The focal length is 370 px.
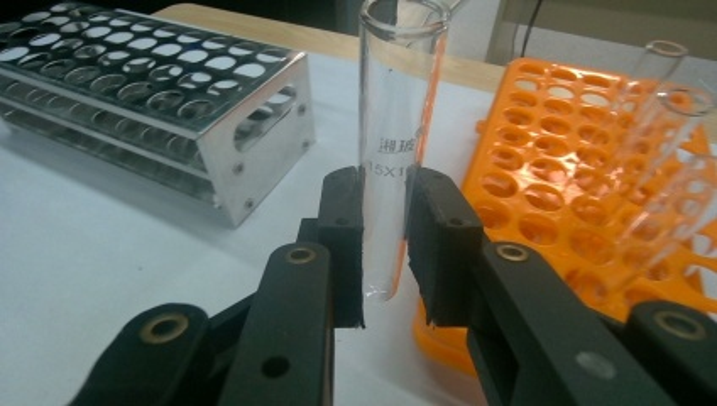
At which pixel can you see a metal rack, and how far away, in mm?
(169, 93), 210 mm

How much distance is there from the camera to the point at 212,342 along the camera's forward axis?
2.48 inches

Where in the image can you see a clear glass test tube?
(398, 127)

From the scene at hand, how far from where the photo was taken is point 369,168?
87 mm

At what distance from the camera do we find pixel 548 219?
0.175 m

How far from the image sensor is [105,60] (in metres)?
0.237

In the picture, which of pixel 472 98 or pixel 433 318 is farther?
pixel 472 98

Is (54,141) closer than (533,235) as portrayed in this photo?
No

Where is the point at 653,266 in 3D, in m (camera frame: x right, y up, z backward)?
(0.127, -0.027, -0.157)

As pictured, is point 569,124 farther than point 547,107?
No

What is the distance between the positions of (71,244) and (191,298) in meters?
0.095

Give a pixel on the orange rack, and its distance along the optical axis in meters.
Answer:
(584, 159), 0.208 meters

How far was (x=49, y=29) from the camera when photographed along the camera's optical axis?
0.272 meters

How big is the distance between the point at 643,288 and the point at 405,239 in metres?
0.117

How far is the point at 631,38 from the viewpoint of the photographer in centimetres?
116.9

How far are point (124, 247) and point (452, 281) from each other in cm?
22.1

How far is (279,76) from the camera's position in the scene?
227 mm

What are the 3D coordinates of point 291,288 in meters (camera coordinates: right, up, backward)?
(-0.011, -0.015, -0.064)

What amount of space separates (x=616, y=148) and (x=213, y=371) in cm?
23.1

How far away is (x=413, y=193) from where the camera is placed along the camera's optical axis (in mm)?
94
